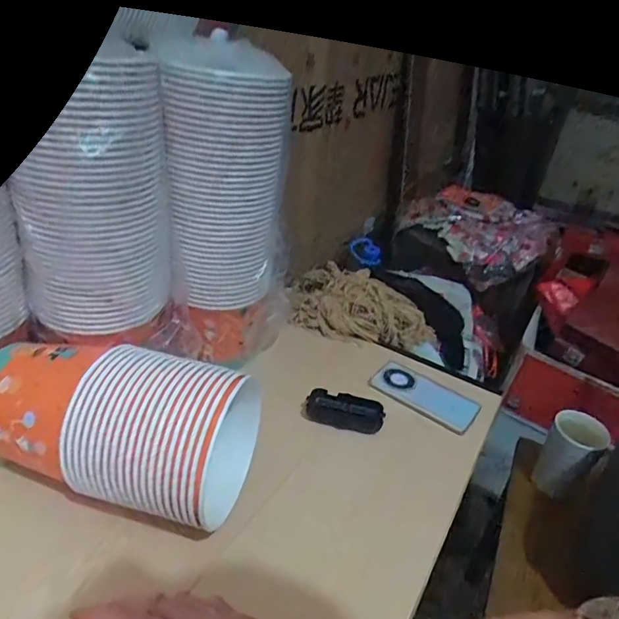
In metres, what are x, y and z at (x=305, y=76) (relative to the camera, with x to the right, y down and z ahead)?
(-0.009, -0.516, 1.075)

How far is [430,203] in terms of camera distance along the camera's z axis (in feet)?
5.088

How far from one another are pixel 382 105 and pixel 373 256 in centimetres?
45.4

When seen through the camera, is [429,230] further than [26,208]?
Yes

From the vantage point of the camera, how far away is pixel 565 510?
815 mm

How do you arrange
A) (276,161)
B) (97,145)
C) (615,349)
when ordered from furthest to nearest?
(615,349) → (276,161) → (97,145)

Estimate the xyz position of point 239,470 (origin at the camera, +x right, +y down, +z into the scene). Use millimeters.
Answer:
(-81, 187, 564)

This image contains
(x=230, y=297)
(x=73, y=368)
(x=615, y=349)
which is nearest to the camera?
(x=73, y=368)

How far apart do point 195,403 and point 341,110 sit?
1041mm

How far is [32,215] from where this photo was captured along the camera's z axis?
0.513 m

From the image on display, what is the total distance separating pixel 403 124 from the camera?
138.3 cm

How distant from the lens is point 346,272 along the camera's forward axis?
3.093ft

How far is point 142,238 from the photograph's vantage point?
57.9 centimetres

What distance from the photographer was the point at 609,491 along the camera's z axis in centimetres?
79.2

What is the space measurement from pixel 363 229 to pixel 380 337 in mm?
970

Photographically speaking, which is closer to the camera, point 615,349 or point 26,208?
point 26,208

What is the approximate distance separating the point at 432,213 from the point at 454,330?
556 mm

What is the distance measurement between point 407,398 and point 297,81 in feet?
2.463

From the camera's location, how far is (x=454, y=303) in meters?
1.267

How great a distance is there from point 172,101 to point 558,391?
46.27 inches

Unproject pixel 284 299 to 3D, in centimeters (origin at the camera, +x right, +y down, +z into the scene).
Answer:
(-4.0, -1.6, 78.4)

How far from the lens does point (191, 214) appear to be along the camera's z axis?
1.995 feet

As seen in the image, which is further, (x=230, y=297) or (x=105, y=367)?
(x=230, y=297)
